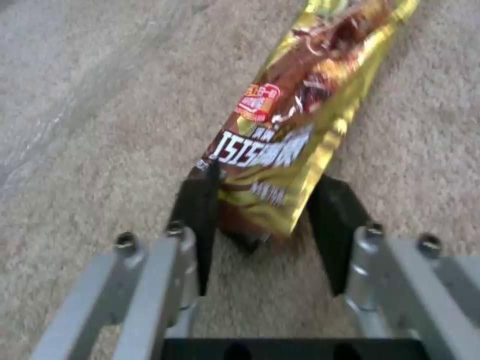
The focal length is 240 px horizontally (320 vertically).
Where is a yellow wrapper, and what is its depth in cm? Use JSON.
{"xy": [295, 135], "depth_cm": 11.3}
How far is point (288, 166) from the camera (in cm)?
10.9
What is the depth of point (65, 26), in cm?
23.3
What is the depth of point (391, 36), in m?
0.14
